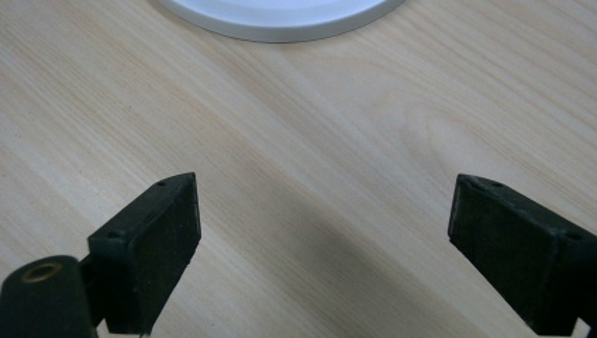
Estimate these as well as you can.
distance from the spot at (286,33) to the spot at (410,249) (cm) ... 13
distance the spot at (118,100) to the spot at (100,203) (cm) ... 5
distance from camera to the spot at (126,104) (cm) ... 16
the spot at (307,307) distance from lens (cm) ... 14
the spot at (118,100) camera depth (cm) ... 16
